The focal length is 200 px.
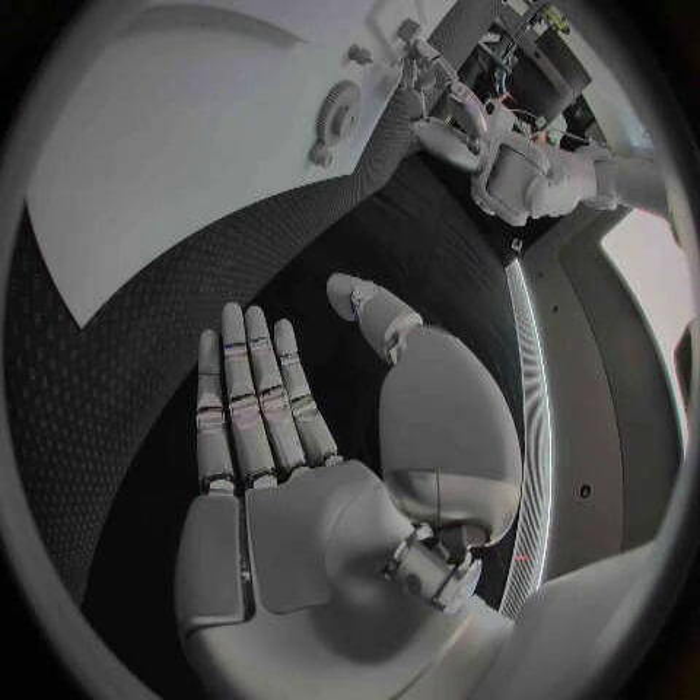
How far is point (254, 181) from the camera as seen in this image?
0.132 m

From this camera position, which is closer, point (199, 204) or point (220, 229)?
point (199, 204)

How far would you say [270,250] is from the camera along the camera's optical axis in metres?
0.242

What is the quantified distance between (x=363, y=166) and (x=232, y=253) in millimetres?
313

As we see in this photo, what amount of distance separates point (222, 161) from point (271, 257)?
0.170m

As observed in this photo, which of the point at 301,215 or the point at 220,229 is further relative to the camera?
the point at 301,215

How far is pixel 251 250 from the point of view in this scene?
202mm

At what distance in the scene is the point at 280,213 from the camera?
20.8 cm

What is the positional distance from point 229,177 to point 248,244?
87 mm

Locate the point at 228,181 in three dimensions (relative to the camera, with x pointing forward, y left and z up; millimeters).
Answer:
(108, 86, 97)

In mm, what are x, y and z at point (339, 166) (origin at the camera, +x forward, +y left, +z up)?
(245, 11, 216)

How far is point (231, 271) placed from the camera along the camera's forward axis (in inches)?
7.44

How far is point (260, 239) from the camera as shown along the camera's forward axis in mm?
206

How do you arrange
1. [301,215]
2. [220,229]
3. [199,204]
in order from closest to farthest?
1. [199,204]
2. [220,229]
3. [301,215]

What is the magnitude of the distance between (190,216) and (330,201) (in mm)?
275

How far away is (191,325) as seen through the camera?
6.64 inches

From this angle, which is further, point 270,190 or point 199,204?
point 270,190

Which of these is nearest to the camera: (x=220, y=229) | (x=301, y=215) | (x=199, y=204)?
(x=199, y=204)

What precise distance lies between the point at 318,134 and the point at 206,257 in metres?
0.144

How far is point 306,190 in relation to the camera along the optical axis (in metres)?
0.225

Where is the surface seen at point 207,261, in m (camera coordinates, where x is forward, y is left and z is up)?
(0.144, 0.124, 0.062)

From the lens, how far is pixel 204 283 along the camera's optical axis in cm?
15.7

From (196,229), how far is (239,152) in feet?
0.177
